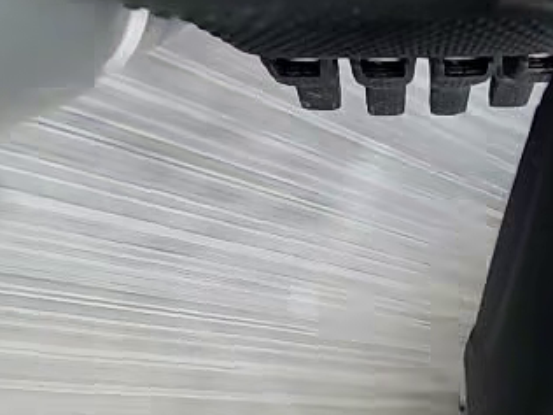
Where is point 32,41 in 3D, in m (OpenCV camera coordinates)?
(-0.048, -0.034, 0.120)

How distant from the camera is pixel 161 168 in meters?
0.66

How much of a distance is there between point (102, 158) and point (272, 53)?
58.6cm

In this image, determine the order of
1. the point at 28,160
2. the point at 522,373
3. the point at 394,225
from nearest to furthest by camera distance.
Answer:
the point at 522,373
the point at 28,160
the point at 394,225

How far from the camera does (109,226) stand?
0.66 metres

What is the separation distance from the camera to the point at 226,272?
74.0 cm

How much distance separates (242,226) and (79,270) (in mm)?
191

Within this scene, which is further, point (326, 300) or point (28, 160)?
point (326, 300)

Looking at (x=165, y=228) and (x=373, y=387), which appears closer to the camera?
(x=165, y=228)

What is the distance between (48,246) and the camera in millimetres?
648

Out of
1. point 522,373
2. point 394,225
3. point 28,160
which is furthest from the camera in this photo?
point 394,225

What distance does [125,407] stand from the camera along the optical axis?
2.476 ft

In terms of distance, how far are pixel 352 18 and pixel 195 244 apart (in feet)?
2.17

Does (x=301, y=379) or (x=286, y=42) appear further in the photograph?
(x=301, y=379)

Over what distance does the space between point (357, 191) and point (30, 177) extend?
1.312 ft

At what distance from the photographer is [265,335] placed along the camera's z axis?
800 mm

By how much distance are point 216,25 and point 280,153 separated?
639 millimetres

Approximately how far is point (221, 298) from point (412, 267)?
0.32m

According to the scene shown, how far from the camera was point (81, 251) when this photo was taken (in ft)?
2.17

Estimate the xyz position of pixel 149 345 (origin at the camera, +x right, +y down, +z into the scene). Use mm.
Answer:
(-158, 179, 737)

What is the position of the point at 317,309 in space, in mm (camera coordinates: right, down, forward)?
(65, 158, 821)

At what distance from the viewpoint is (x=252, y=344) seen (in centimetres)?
79.8

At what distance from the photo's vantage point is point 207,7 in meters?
0.07
